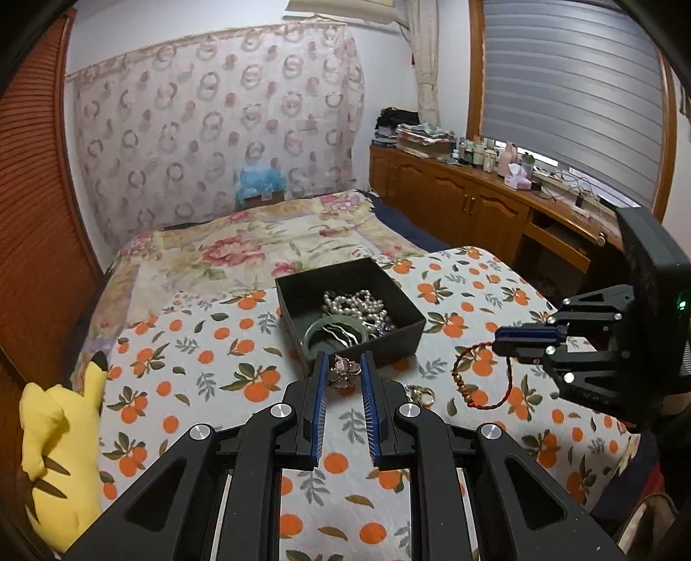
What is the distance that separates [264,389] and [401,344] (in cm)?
15.0

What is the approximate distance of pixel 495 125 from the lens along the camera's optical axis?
1.410 metres

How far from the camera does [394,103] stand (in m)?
1.884

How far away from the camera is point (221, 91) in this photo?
52.23 inches

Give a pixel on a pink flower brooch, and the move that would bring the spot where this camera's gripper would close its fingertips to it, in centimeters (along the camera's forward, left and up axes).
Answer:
[343,372], offset (-0.7, 0.0, -0.3)

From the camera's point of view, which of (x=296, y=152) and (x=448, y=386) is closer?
(x=448, y=386)

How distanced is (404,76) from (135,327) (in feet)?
8.511

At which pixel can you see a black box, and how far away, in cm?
(402, 341), 26.4 cm

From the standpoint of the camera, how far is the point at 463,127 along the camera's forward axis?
1606 millimetres

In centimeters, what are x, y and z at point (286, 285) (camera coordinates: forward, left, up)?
(31.4, 7.0, 1.0)

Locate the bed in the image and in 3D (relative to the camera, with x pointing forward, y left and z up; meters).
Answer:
(242, 254), at (1.010, 0.415, 0.157)

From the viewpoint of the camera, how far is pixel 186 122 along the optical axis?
1346 millimetres

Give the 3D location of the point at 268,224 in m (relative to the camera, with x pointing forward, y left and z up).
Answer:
(1.236, 0.377, 0.342)

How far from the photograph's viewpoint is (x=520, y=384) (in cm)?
25.5

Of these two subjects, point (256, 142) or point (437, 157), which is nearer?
point (437, 157)

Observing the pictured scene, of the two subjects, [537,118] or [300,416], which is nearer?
[300,416]

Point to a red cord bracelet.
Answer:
(484, 379)

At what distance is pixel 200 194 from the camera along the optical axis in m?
1.716

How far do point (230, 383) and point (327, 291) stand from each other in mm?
167

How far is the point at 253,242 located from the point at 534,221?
4.510ft

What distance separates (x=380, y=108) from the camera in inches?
74.57
